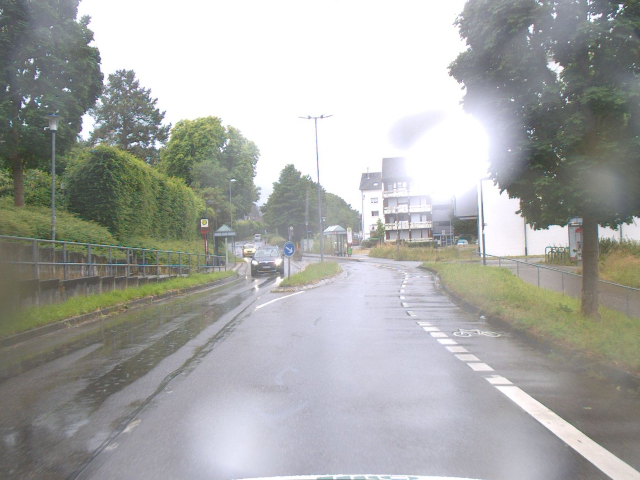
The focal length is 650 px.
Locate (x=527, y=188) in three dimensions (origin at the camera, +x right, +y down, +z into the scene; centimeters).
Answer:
(409, -98, 1267)

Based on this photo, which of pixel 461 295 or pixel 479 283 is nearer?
pixel 461 295

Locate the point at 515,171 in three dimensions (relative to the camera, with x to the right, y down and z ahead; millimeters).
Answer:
(3842, -1291, 12586)

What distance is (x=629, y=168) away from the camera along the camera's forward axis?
13629 mm

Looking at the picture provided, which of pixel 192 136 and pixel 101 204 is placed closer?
pixel 101 204

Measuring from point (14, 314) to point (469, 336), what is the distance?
916cm

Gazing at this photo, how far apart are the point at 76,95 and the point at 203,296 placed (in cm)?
874

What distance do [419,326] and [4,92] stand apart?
2057 cm

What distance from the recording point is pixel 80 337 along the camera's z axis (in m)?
14.8

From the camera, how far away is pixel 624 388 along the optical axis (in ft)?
23.0

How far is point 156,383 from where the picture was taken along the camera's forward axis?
7441mm

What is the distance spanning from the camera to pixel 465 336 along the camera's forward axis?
11000 mm

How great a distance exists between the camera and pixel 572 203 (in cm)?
1209

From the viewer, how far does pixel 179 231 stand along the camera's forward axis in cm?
4575

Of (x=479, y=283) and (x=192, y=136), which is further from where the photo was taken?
(x=192, y=136)

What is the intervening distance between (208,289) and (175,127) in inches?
2157

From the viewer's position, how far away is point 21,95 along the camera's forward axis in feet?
77.3

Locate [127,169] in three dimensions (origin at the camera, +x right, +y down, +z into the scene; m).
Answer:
(-9.16, -3.19, 30.92)

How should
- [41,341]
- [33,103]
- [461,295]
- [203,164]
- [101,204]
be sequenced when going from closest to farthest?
[41,341] < [461,295] < [33,103] < [101,204] < [203,164]

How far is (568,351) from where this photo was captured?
886 cm

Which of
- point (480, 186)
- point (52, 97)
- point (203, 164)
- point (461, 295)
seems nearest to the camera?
point (461, 295)

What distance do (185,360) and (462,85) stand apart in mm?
7617

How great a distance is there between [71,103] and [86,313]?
10806mm
